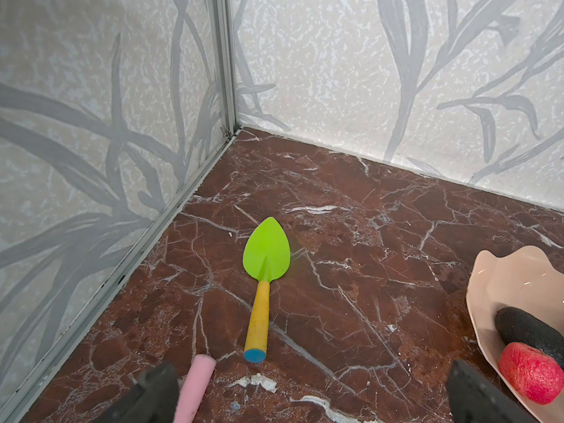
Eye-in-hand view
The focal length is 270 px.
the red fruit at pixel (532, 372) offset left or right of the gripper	Right: 24.3 cm.
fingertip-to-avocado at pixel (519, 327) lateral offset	Right: 27.6 cm.
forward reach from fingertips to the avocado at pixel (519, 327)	19.7 cm.
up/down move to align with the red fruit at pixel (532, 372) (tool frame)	Down: 18.1 cm.
